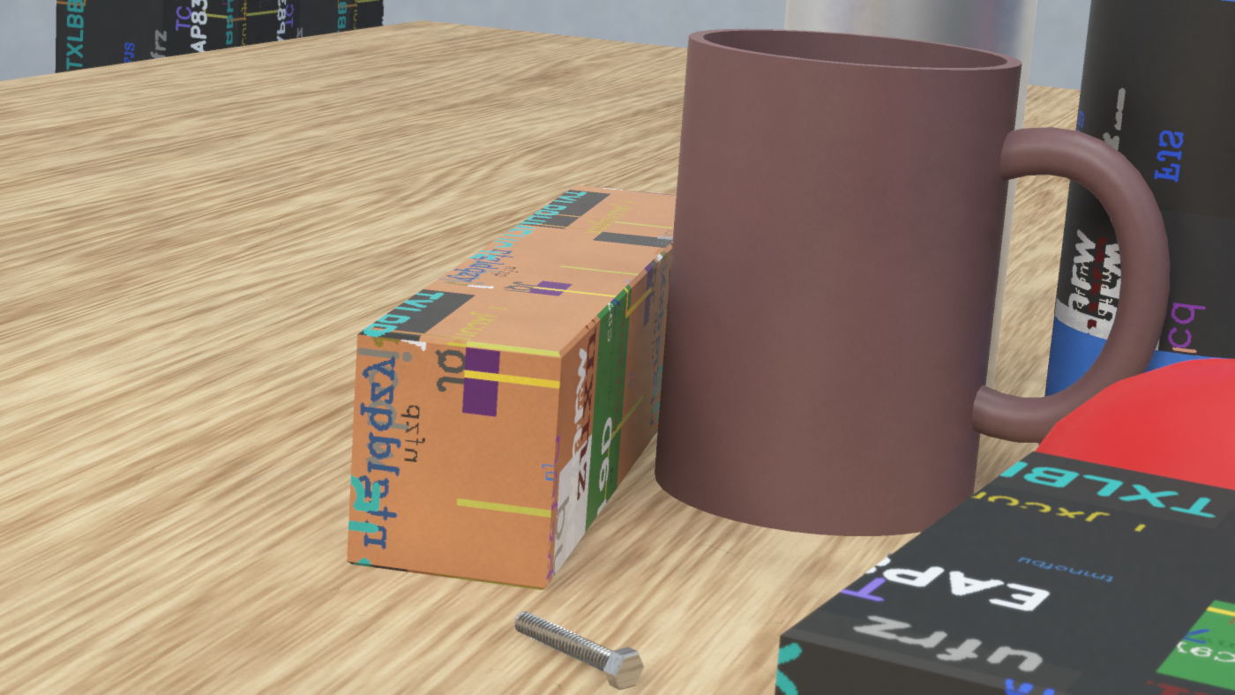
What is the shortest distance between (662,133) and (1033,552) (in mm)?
802

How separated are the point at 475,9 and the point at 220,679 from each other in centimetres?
379.1

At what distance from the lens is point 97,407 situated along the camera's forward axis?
0.527 metres

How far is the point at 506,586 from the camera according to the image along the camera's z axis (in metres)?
0.426

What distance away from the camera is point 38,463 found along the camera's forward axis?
0.481m

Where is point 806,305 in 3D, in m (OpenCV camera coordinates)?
(0.039, -0.009, 0.461)

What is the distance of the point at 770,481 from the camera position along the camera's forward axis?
0.471m

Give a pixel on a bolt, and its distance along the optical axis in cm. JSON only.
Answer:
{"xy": [584, 650], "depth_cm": 38.5}

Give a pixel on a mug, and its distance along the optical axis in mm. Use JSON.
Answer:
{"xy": [863, 277], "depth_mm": 458}

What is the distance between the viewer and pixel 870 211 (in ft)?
1.494

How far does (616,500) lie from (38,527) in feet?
0.398

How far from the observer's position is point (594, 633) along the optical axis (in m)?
0.405

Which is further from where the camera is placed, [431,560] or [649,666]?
[431,560]

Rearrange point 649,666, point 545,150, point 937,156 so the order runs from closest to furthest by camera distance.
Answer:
1. point 649,666
2. point 937,156
3. point 545,150

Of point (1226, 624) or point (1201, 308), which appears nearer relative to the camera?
point (1226, 624)

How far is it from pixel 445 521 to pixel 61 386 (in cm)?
15.7

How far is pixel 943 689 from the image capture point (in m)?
0.224

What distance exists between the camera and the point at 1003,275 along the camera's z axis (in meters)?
0.594

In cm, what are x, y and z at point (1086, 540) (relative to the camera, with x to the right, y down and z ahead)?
(5.6, 2.3, 26.8)
